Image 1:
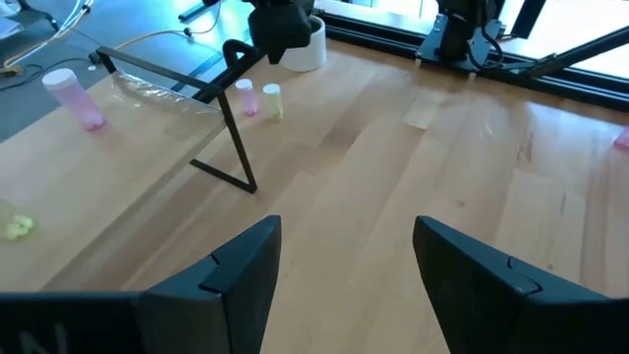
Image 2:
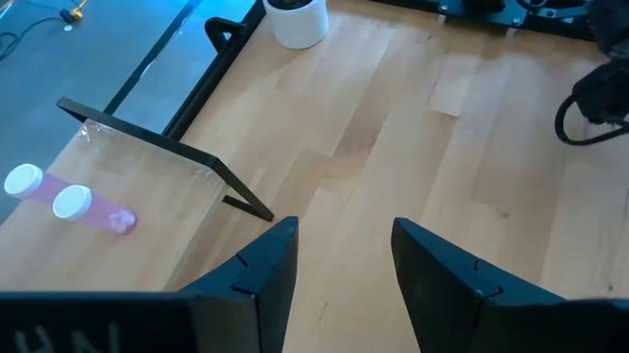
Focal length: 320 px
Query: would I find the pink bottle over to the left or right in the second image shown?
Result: left
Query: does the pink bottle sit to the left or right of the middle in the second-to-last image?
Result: left
